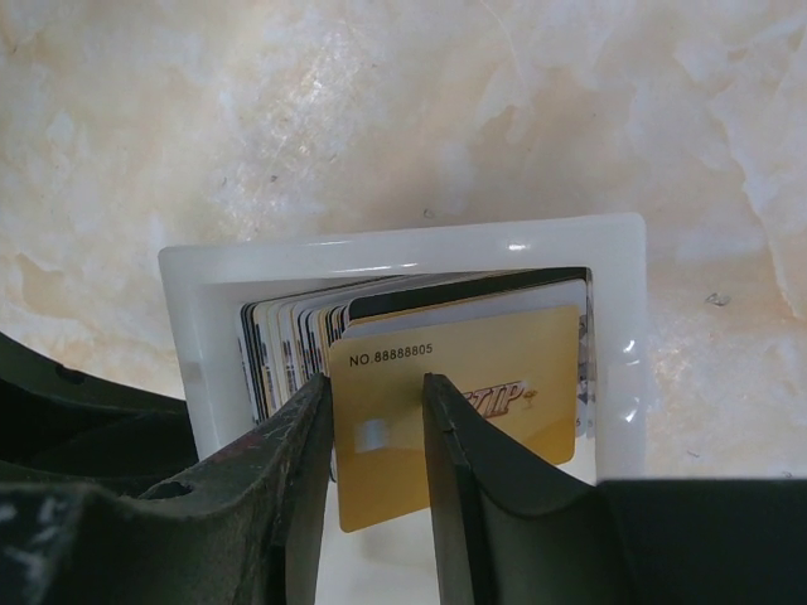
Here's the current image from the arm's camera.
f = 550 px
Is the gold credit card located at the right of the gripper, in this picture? Yes.
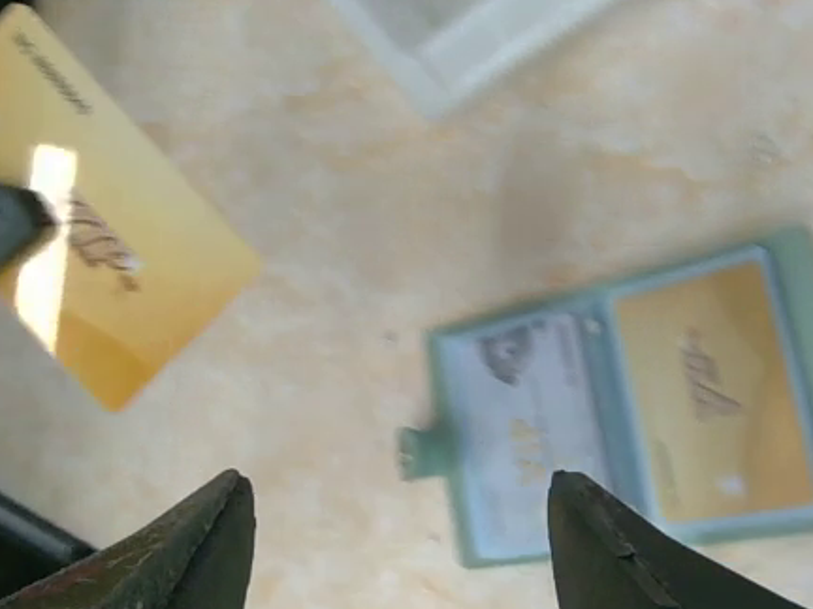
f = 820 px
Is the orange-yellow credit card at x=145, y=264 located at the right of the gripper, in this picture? No.
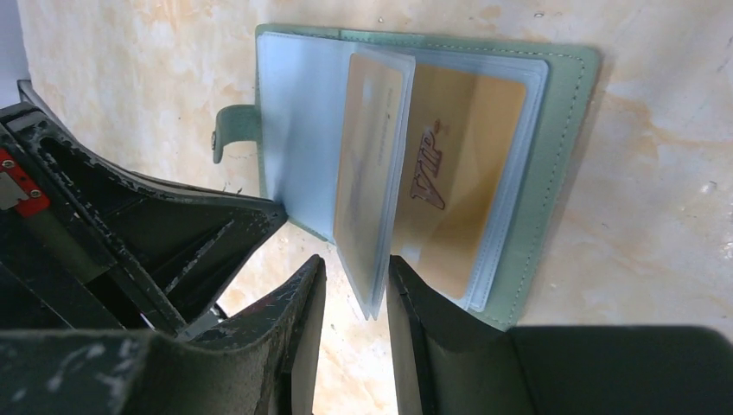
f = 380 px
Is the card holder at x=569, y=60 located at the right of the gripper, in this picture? Yes.
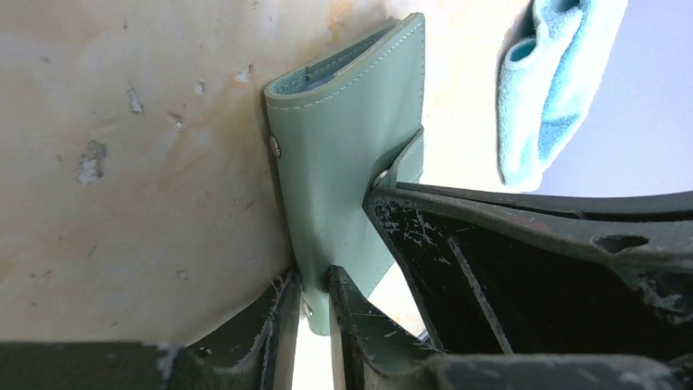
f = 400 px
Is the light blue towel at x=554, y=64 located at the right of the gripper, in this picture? Yes.
